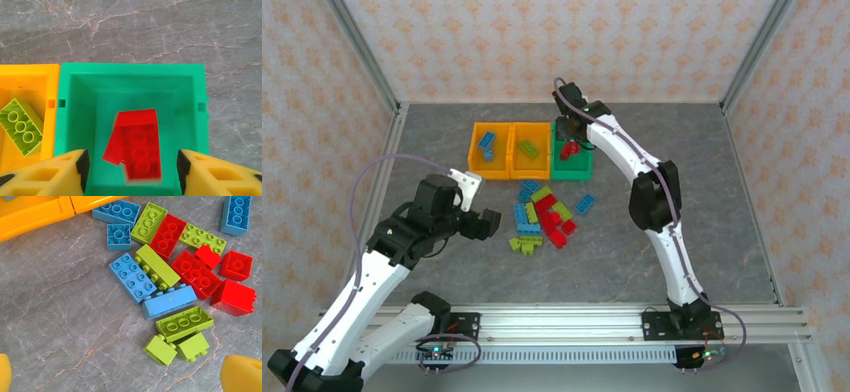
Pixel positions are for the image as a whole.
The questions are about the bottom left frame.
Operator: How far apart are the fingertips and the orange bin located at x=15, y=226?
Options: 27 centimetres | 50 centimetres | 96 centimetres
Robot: 27 centimetres
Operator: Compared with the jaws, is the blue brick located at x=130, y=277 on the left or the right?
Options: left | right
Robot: right
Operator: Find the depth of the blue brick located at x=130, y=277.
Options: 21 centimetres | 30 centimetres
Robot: 30 centimetres
